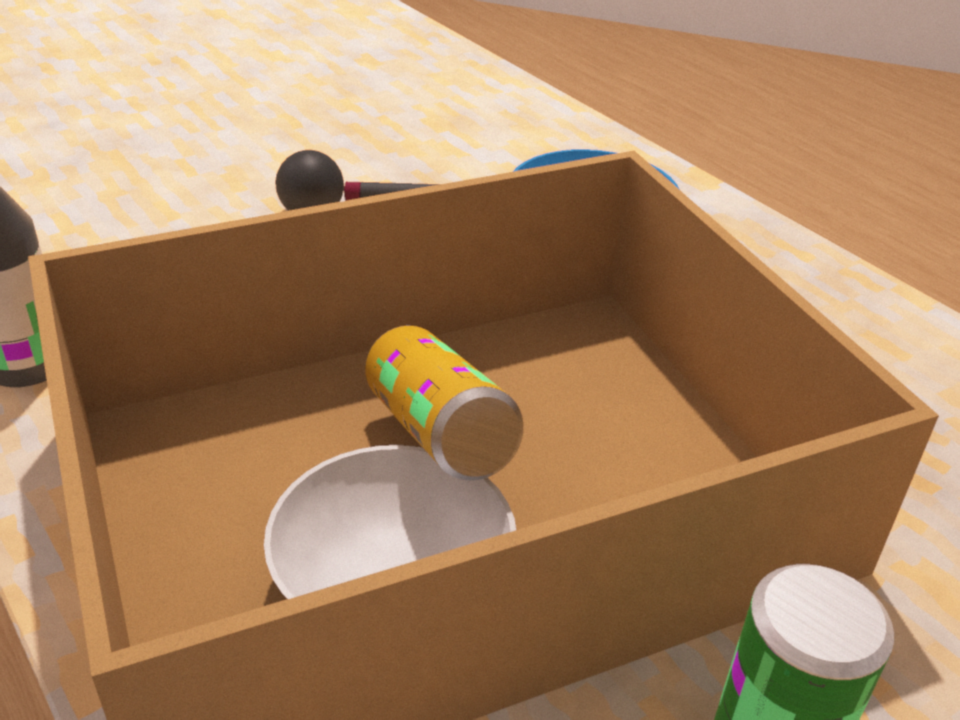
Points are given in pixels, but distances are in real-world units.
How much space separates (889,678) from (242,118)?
2.522 ft

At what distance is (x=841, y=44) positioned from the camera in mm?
3520

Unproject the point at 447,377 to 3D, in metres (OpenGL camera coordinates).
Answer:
(-0.018, -0.010, -0.553)

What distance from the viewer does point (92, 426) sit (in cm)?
64.5

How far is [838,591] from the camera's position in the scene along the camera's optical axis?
0.40 m

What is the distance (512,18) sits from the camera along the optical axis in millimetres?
3718

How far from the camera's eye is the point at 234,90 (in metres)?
1.05

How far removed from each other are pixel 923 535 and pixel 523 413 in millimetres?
252

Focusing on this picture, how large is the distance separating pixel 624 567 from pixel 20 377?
430 mm

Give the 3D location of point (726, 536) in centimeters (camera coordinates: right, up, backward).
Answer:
(11.8, -8.5, -48.9)

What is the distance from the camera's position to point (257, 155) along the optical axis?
94.5 cm

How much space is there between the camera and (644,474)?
2.062 ft

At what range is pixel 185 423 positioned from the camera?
25.61 inches

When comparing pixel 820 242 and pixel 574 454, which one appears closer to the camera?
pixel 574 454

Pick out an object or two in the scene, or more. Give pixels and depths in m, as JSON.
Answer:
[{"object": "ball", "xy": [308, 180], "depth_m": 0.819}]

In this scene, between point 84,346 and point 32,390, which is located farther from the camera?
point 32,390

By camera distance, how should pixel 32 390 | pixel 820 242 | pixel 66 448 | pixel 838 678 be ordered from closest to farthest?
pixel 838 678 → pixel 66 448 → pixel 32 390 → pixel 820 242

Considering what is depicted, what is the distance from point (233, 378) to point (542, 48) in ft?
9.98
